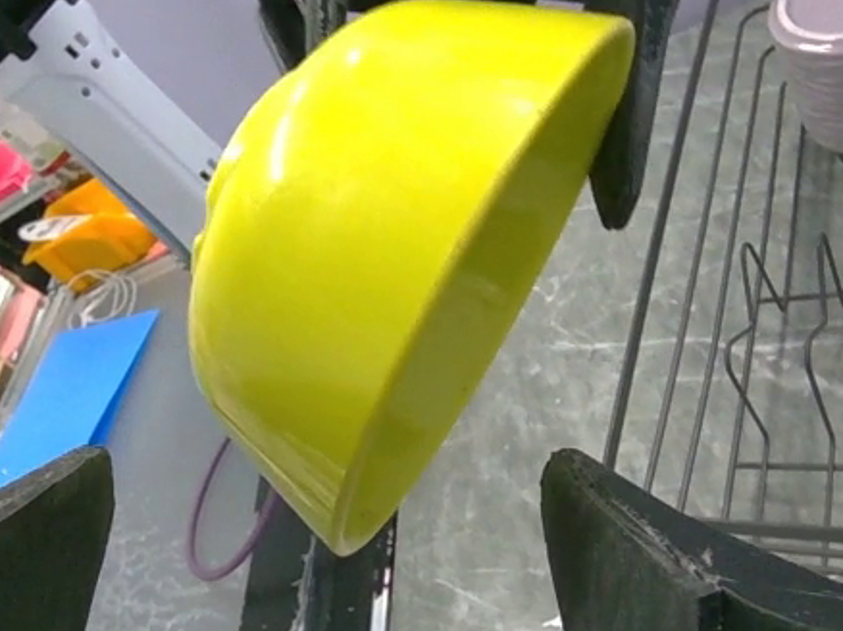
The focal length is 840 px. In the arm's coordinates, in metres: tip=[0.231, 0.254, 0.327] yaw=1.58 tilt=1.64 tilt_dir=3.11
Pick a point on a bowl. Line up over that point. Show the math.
Bowl: at (408, 156)
Where the gripper would land: (327, 464)
Error right in the image ≈ 0.040 m
Error up in the image ≈ 0.012 m
Image right, in the arm's axes = (cos(yaw), sin(yaw)) = (cos(1.58), sin(1.58)) = (-0.009, 1.000)
Image up, in the arm's axes = (-sin(yaw), cos(yaw)) = (-1.000, -0.009)
Move = error right × image right + error up × image up = 0.040 × (-0.009, 1.000) + 0.012 × (-1.000, -0.009) = (-0.012, 0.040) m
Target = tip + move = (0.231, 0.254) + (-0.012, 0.040) = (0.219, 0.294) m
Distance to move = √((-0.012)² + 0.040²) = 0.042 m
Lined up before the move (within 0.02 m)? 0.042 ≥ 0.02, so no
